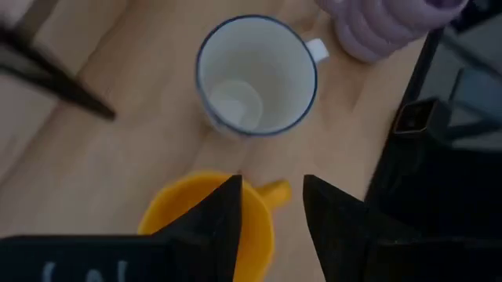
<question>The pale mug seen at (269, 54) — how wide is it in reality? In centimeters, please.</question>
<answer>Around 8.4cm across.</answer>
